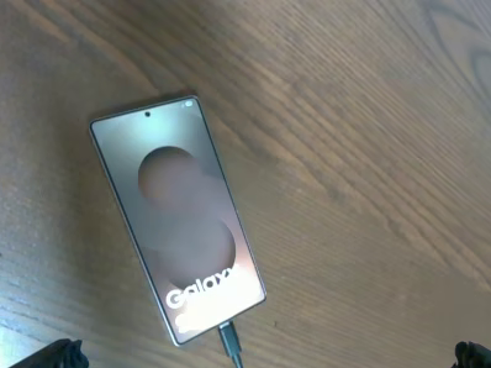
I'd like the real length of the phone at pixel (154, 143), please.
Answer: I'd say 15.8 centimetres.
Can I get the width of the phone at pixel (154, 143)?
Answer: 7.4 centimetres wide.
